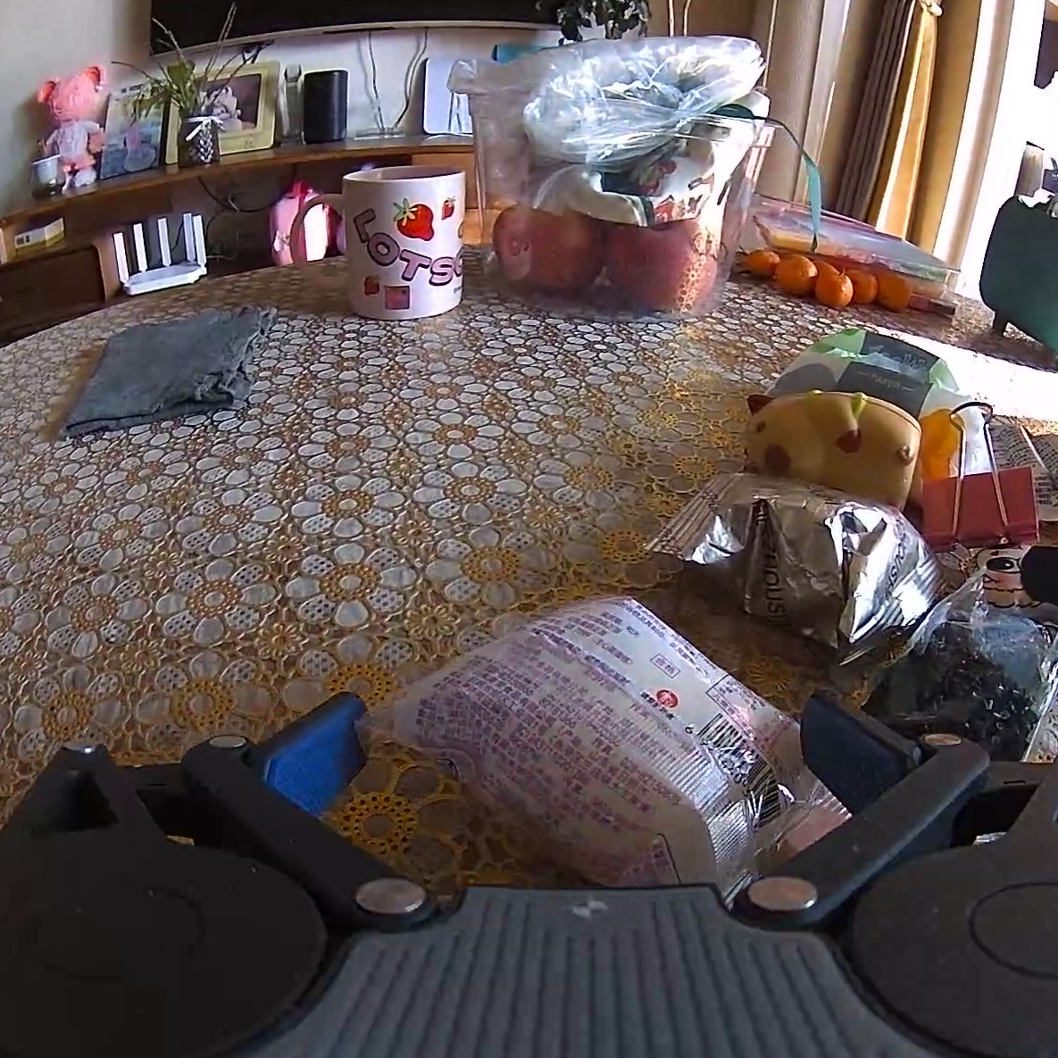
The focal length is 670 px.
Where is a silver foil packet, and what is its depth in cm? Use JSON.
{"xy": [808, 559], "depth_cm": 20.1}
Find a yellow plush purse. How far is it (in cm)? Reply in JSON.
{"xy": [837, 447], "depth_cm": 25.5}
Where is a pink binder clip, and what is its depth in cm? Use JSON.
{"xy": [979, 502], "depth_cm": 24.6}
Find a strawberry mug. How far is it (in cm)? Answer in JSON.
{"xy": [406, 243], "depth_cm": 38.1}
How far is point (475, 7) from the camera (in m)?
1.380
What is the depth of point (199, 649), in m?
0.187
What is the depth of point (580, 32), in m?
1.472
